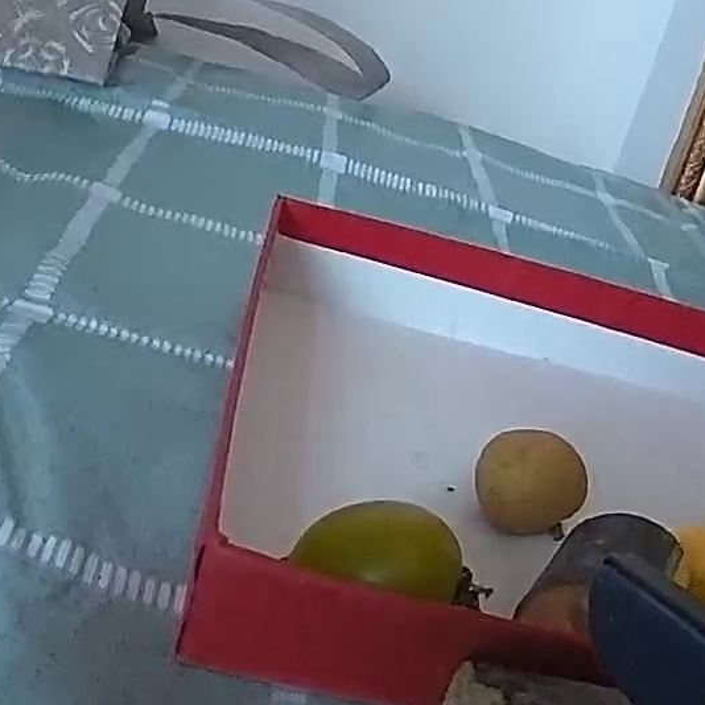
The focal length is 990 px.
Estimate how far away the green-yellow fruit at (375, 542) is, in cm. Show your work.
Actual size ≈ 3.1 cm
Opposite edges: (310, 526), (462, 563)
Size in the image = √((462 − 310)² + (563 − 526)²) = 156 px
Depth = focal length × actual size / size in the image = 990 × 3.1 / 156 = 19.7 cm
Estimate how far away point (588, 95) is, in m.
0.803
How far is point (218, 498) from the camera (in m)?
0.187
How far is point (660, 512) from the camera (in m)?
0.283
